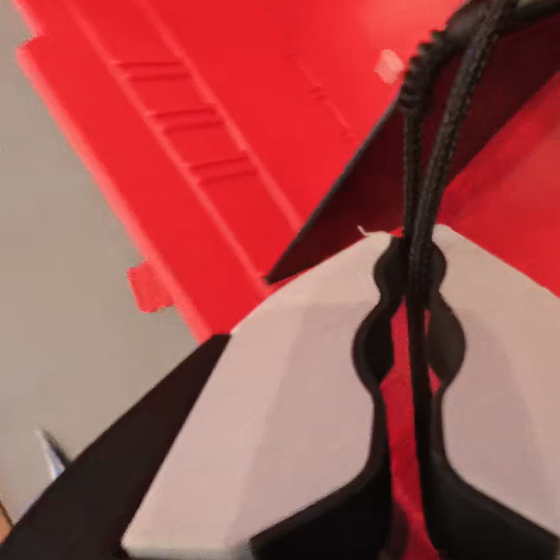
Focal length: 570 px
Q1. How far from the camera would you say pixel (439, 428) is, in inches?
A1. 3

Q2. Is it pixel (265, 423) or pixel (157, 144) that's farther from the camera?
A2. pixel (157, 144)

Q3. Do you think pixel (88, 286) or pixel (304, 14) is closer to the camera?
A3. pixel (304, 14)

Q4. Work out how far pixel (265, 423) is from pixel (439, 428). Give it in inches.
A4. 1

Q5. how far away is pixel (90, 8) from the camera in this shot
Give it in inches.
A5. 9

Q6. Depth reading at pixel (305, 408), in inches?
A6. 3

